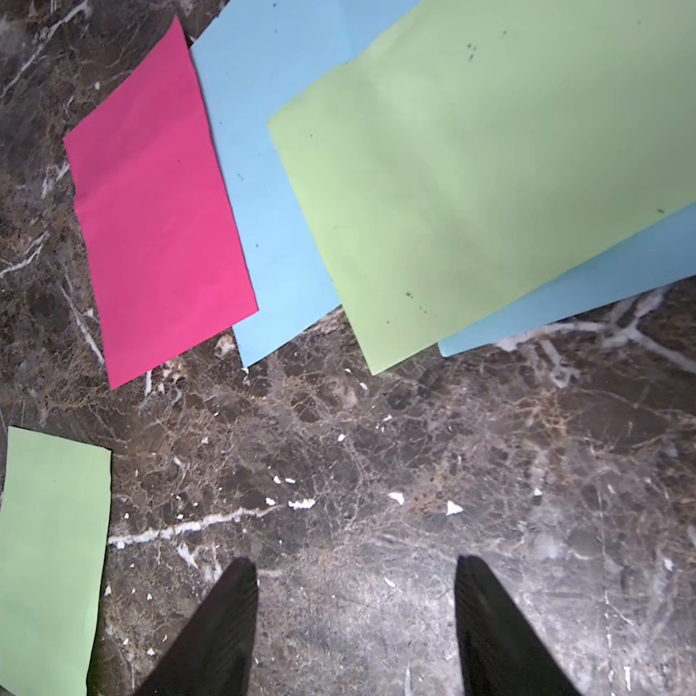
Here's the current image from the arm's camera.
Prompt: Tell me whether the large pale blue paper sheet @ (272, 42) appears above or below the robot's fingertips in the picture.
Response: above

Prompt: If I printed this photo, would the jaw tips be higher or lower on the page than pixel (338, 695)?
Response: higher

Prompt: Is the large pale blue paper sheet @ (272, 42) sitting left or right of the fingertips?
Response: left

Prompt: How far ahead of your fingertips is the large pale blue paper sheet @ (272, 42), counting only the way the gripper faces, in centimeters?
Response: 24.6 centimeters

